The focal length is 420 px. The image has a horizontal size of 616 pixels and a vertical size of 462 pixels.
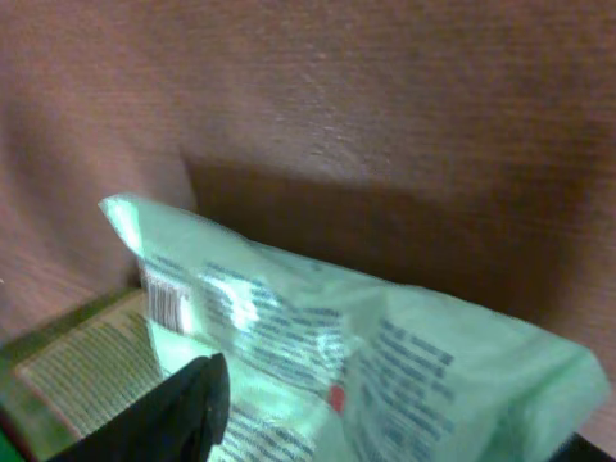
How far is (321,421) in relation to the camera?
0.08 m

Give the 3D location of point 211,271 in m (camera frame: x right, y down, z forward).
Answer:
(-0.021, 0.009, 0.092)

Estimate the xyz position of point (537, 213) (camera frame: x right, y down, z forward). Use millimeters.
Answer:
(40, -3, 70)

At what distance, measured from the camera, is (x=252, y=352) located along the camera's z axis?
92 millimetres

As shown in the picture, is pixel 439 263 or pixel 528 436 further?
pixel 439 263

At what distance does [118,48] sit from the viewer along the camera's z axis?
4.76 inches

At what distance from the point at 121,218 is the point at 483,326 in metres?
0.09

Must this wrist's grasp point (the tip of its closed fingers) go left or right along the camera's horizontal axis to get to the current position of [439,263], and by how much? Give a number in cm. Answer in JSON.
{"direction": "right", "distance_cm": 2.1}

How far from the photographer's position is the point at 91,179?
0.16m

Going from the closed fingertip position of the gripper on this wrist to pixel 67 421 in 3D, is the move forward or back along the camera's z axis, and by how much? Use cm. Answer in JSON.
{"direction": "forward", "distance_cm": 3.6}

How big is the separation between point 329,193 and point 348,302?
2.9cm

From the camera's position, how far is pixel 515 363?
60 millimetres

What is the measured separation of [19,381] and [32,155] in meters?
0.10

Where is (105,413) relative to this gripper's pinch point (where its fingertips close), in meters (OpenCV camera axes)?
(-0.072, 0.024, 0.044)

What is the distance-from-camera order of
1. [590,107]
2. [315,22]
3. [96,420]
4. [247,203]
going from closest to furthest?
1. [590,107]
2. [315,22]
3. [247,203]
4. [96,420]

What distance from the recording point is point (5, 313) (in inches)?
13.21

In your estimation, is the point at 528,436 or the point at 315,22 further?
the point at 315,22

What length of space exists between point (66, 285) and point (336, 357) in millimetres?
200

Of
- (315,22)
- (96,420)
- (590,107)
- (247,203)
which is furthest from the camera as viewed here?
(96,420)

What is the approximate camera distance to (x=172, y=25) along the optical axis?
0.344 feet

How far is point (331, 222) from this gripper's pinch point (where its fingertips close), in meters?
0.04

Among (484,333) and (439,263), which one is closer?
(484,333)

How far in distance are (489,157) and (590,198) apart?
18 millimetres

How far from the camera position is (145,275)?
4.14 inches

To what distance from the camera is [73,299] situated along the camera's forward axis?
9.12 inches

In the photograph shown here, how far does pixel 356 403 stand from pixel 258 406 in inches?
1.04

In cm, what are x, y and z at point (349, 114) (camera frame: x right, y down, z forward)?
(0.9, -2.4, 8.5)
